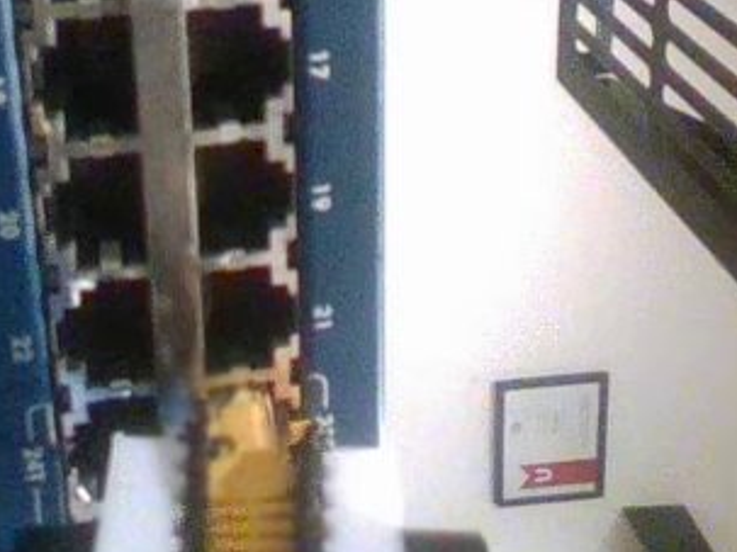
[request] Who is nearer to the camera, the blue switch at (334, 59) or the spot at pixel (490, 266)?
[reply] The blue switch at (334, 59)
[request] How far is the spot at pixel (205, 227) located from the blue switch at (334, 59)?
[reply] 0.02 meters
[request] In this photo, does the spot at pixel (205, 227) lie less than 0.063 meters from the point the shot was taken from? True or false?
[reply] False
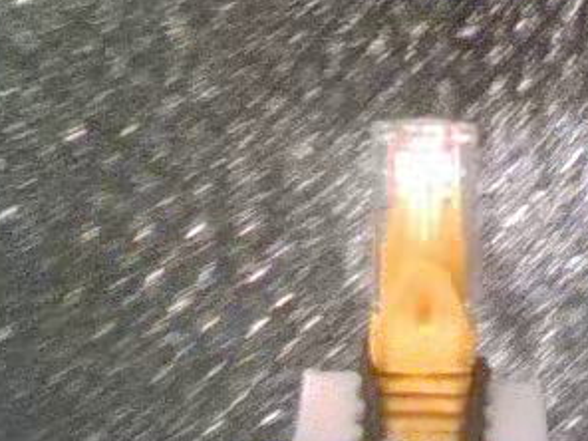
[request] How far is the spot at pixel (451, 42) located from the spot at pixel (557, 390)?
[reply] 0.09 meters
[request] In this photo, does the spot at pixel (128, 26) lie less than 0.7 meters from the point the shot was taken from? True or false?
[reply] True
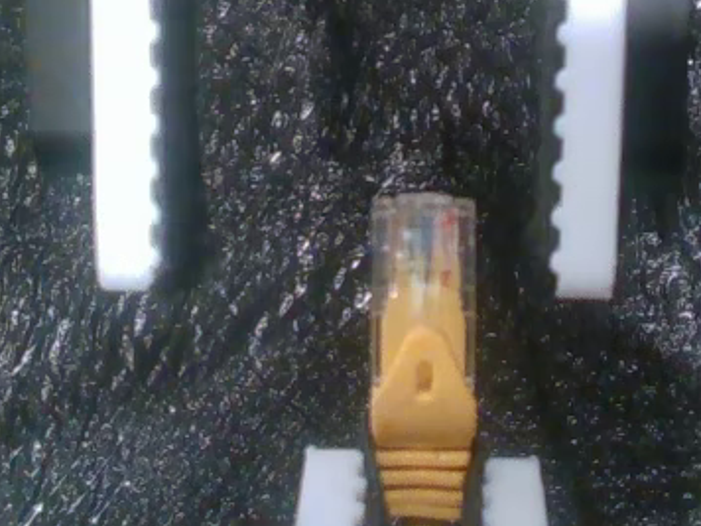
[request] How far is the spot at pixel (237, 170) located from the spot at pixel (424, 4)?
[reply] 0.08 meters
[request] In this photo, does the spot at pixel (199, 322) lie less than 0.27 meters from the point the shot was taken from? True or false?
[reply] False
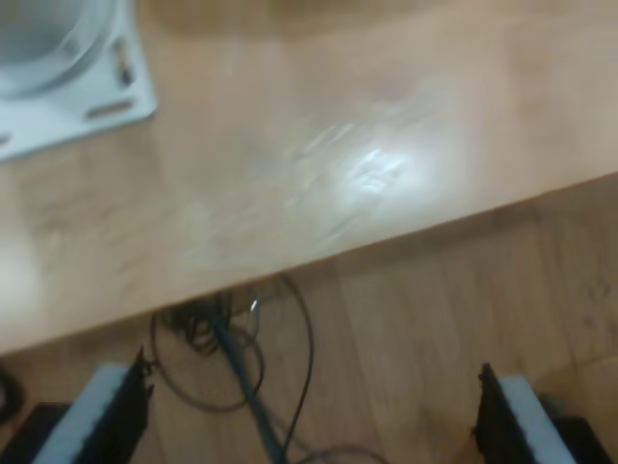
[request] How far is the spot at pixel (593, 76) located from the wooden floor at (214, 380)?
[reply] 0.74 meters
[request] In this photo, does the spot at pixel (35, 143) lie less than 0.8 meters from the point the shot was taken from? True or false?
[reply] True
